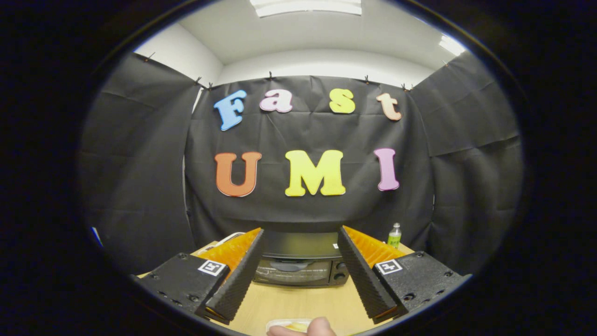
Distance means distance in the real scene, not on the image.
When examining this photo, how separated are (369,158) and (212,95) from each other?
1320 mm

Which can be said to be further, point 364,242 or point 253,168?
point 253,168

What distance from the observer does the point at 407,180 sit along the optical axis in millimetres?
824

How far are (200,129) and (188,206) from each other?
0.61m

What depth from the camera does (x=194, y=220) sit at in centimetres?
76.3

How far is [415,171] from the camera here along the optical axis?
0.83m

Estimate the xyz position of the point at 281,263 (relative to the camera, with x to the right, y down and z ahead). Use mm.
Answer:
(-64, 314, 354)

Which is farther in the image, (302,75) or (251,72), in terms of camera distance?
(251,72)

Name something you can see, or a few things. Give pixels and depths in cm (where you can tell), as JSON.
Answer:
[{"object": "small green-labelled bottle", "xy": [394, 235], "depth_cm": 49.8}, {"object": "wooden table", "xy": [303, 303]}, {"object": "black toaster oven", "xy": [298, 266], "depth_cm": 35.1}]

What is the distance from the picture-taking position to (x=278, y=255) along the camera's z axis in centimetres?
37.5

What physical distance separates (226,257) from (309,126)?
3.028ft

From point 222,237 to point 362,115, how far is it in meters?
1.33

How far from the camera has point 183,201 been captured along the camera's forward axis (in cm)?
71.9

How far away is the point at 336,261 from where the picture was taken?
344 millimetres

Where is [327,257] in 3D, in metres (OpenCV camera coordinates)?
(0.071, 0.293, 0.360)

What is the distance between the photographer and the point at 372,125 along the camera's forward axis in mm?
901

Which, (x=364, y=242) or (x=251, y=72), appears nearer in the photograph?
(x=364, y=242)

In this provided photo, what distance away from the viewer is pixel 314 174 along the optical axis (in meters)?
0.84
